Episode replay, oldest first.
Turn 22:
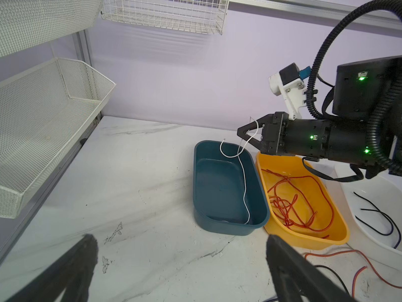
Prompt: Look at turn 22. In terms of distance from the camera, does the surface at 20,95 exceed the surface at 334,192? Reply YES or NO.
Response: NO

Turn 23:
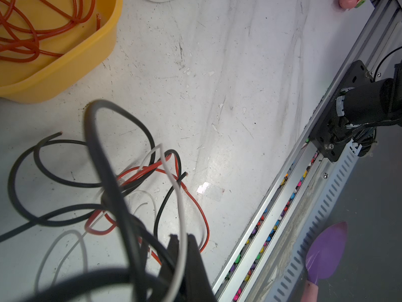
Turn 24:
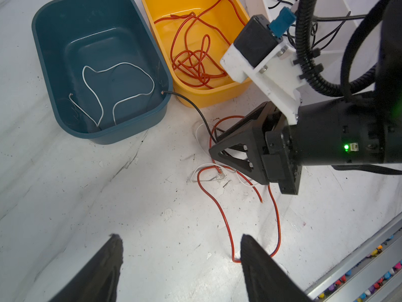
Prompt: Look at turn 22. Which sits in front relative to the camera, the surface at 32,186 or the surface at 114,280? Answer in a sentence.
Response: Out of the surface at 32,186 and the surface at 114,280, closest to the camera is the surface at 32,186.

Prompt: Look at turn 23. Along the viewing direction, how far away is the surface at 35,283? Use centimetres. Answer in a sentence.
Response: The distance from the camera to the surface at 35,283 is 16.6 cm.

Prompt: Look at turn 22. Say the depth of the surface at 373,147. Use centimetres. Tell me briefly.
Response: The depth of the surface at 373,147 is 22.4 cm.

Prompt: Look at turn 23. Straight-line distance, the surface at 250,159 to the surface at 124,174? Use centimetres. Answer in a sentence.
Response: As the crow flies, the surface at 250,159 to the surface at 124,174 is 18.8 cm.

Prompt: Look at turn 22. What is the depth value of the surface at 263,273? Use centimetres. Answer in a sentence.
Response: Seen from the camera, the surface at 263,273 lies at a depth of 35.0 cm.

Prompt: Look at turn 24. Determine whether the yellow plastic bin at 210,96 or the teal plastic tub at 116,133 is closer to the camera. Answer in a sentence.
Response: The yellow plastic bin at 210,96 and the teal plastic tub at 116,133 differ in depth, and the closer of them is the teal plastic tub.

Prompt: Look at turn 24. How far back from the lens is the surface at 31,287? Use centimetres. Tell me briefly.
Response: The depth at the surface at 31,287 is 20.2 cm.

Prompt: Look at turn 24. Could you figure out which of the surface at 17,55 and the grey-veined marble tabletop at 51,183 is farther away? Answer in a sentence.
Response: Measured from the camera, the farther of the surface at 17,55 and the grey-veined marble tabletop at 51,183 is the surface at 17,55.

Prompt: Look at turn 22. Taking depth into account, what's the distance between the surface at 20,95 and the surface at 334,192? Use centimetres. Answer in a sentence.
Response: The Euclidean distance from the surface at 20,95 to the surface at 334,192 measures 76.1 cm.

